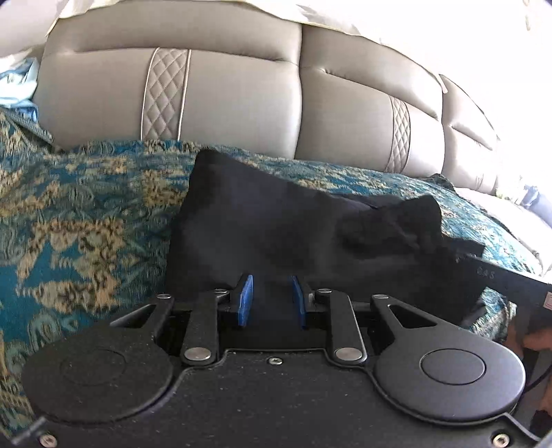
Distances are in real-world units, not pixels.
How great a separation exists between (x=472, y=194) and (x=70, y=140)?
4.382 feet

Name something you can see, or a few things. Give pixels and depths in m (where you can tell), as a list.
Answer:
- grey padded leather headboard (235, 97): 0.509 m
- black soft-knit pants (276, 234)

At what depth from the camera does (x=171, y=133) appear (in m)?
0.48

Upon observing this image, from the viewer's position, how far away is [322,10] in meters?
0.56

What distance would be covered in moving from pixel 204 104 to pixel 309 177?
0.891 ft

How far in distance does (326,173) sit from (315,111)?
9.01 inches

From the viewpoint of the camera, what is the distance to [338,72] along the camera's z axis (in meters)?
0.62

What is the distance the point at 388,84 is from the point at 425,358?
2.692 feet

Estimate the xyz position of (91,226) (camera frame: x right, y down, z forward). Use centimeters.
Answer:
(-18.1, 0.8, 20.7)

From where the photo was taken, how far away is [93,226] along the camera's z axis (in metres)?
0.21

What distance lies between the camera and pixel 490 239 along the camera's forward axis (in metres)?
0.40

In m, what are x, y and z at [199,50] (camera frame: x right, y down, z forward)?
(-0.169, -0.377, 0.474)

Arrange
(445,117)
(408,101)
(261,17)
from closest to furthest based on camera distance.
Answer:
(261,17) < (408,101) < (445,117)

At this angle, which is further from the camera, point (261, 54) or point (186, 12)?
point (261, 54)

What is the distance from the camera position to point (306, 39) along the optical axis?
0.58 m

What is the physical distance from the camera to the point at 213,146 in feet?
1.68

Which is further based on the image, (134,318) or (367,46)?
(367,46)

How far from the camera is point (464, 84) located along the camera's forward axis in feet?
2.79
